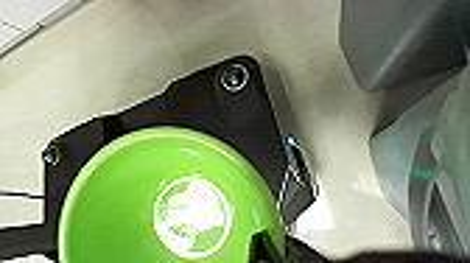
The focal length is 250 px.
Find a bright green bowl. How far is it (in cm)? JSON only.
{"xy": [174, 202], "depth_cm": 17.3}
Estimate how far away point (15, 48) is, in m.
1.259
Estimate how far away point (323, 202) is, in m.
0.679
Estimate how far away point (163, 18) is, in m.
0.932
